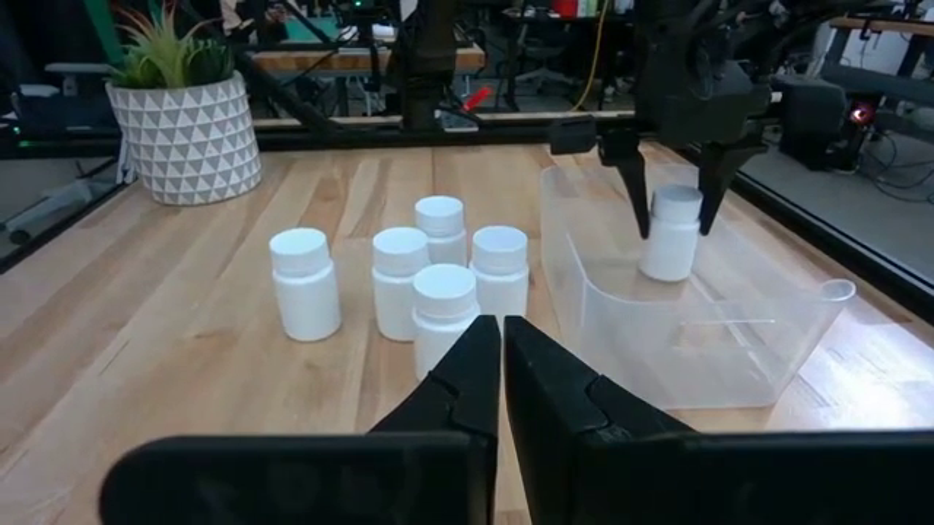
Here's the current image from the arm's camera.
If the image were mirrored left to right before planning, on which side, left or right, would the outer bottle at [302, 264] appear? Right.
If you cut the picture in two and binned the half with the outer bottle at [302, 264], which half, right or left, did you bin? Left.
